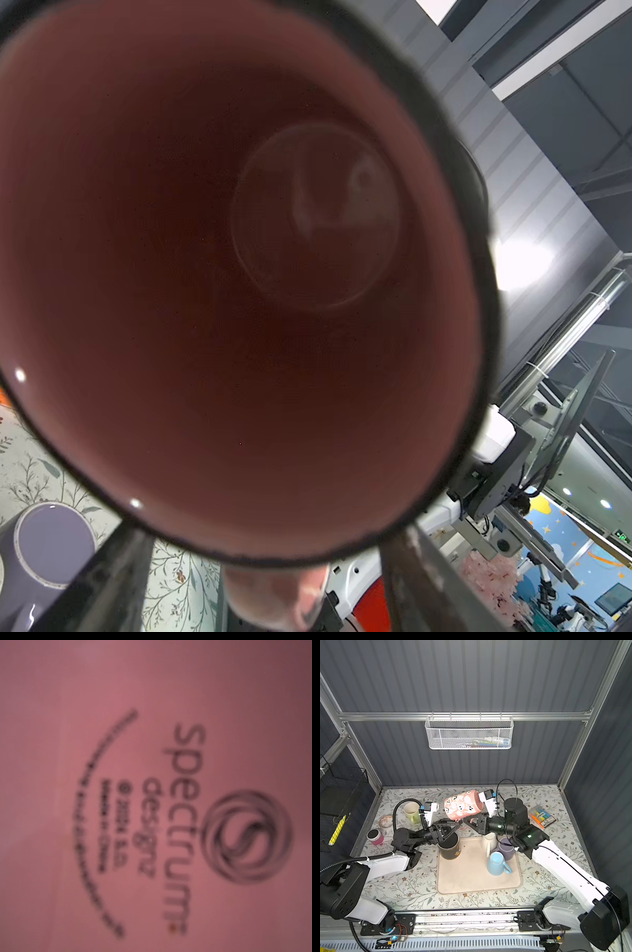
Could you estimate how far point 588,66 is from the camera, in cm? Reply in plain English. -> That's 255.4 centimeters.
Which is the far one, point 562,232 or point 200,603? Reply in plain English. -> Point 562,232, I'd say.
Which one is less deep in the scene, point 493,496 or point 583,276? Reply in plain English. -> Point 493,496 is the nearer one.
How much extra distance from the camera does point 550,201 have compared with point 128,594, in cm? Reply in plain English. -> I'd say 73.9 centimeters.
What's the straight distance from point 588,66 over to point 493,496, in cm? Reply in plain English. -> 308.5 centimeters or so.
